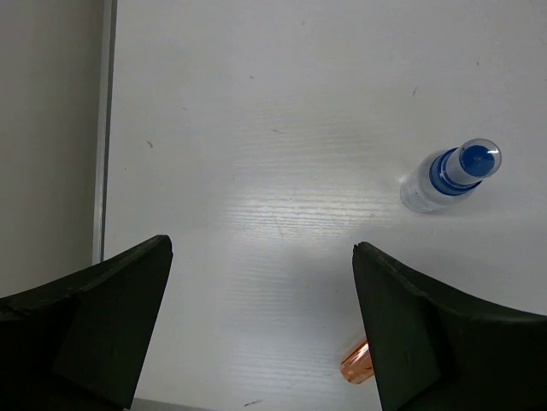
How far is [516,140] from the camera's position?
0.248 meters

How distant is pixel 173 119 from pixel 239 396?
0.257 metres

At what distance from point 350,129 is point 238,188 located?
0.357 ft

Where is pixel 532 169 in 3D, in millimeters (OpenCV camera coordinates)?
(190, -29, 244)

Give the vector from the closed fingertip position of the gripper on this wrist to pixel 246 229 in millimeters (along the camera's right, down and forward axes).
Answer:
(-17, 1, 145)

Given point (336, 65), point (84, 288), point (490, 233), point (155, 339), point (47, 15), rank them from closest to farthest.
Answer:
point (84, 288) < point (490, 233) < point (336, 65) < point (155, 339) < point (47, 15)

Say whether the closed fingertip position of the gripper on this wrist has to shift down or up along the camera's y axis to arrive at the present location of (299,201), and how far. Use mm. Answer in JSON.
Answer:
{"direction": "up", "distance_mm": 22}

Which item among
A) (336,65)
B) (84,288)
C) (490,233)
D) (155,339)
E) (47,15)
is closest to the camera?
(84,288)

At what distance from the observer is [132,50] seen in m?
0.337

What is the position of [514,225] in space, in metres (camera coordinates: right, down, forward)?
(0.177, 0.013, 0.244)

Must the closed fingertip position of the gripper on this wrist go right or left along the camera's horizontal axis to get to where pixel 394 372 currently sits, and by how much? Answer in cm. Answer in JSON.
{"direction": "right", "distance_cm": 4.1}

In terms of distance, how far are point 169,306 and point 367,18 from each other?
1.006ft

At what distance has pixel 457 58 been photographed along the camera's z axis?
262 millimetres

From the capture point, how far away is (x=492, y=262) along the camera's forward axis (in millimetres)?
246

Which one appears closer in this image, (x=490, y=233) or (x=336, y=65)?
(x=490, y=233)

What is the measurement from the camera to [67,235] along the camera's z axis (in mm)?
347

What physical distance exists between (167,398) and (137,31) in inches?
14.02

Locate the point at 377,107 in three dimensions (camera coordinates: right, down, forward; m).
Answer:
(0.085, -0.083, 0.275)

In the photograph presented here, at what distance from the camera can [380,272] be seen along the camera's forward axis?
11.0 cm

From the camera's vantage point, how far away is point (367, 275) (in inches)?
4.92

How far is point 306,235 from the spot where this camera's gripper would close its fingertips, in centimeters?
13.6

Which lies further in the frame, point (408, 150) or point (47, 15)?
point (47, 15)

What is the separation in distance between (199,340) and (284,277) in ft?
0.316

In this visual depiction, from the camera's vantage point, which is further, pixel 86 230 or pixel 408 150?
pixel 86 230

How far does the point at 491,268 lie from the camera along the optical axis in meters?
0.246

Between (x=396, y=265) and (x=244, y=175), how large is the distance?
205mm

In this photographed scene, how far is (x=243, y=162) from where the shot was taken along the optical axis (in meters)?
0.299
